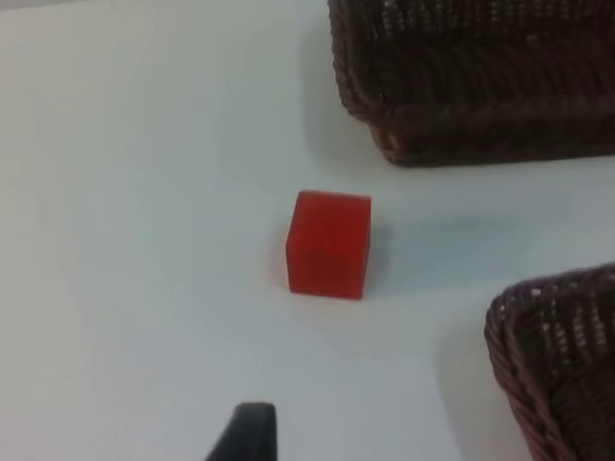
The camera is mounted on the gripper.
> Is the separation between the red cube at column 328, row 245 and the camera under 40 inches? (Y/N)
Y.
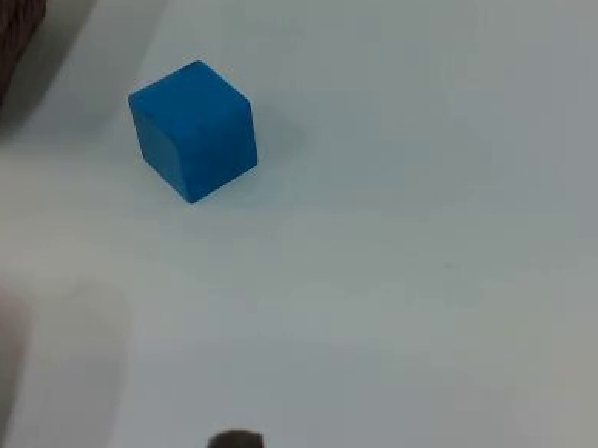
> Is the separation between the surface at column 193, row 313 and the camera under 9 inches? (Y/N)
N.
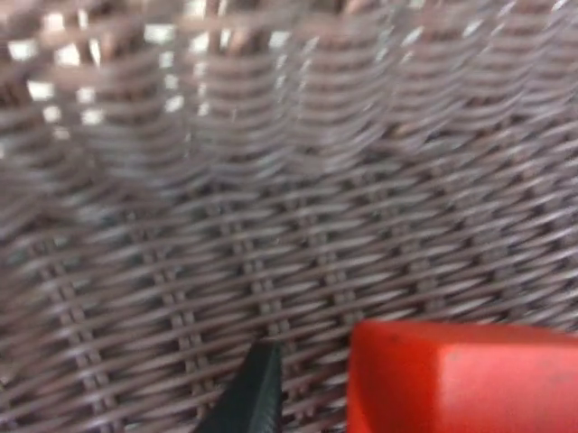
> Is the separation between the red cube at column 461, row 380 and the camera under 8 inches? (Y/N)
Y.
